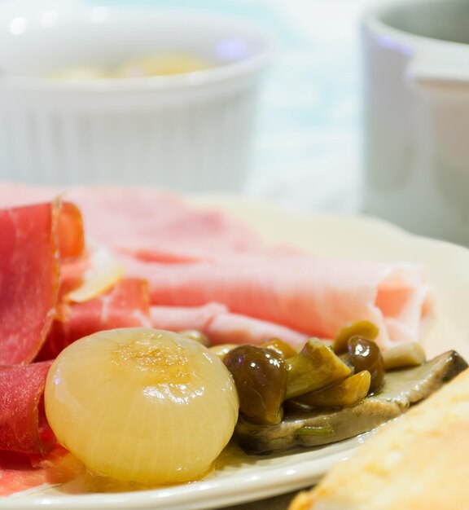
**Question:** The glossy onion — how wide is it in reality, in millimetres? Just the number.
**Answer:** 43

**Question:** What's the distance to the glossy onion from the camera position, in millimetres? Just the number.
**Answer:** 257

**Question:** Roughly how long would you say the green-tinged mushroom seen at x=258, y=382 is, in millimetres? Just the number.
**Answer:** 19

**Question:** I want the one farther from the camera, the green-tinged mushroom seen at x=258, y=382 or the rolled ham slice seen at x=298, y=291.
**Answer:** rolled ham slice

